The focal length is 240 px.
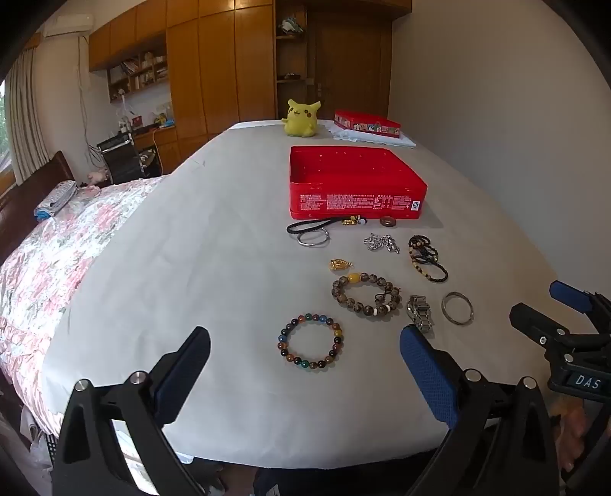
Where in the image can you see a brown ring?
[388, 221]

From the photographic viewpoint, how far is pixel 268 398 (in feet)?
0.608

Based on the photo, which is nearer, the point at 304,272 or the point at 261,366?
the point at 261,366

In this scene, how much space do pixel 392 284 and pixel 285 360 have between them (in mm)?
163

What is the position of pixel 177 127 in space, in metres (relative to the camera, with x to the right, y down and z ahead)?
(-1.361, -1.408, 1.928)

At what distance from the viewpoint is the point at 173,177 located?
22.65 inches

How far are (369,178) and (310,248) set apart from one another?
1.026 ft

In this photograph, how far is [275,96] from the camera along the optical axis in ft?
6.012

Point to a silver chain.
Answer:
[382, 242]

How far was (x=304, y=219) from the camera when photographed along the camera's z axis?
1.294 ft

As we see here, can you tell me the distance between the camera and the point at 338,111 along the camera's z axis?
37.00 inches

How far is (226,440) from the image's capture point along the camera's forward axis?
153 mm

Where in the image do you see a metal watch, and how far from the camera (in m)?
[419,313], 0.236 m

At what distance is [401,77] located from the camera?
1.788m

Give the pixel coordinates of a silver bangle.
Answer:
(457, 308)

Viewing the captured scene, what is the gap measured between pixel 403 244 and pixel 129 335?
411 mm

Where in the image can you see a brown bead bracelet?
(367, 293)

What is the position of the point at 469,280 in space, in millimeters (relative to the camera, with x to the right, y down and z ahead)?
(245, 30, 286)

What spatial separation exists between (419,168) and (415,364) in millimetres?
708

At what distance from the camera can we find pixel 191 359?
83 mm

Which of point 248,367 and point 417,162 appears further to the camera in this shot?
point 417,162

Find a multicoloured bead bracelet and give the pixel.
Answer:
[310,340]

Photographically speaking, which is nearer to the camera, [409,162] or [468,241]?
[468,241]
